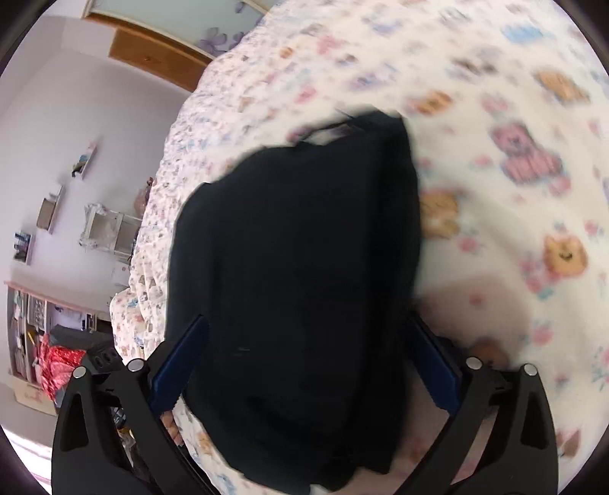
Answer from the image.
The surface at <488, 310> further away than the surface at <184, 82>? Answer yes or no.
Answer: No.
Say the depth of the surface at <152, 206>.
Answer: 700 mm.
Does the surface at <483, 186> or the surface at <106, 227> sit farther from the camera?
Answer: The surface at <106, 227>.
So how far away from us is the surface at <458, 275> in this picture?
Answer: 87 mm.
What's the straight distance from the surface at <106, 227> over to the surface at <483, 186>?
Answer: 2361 mm.
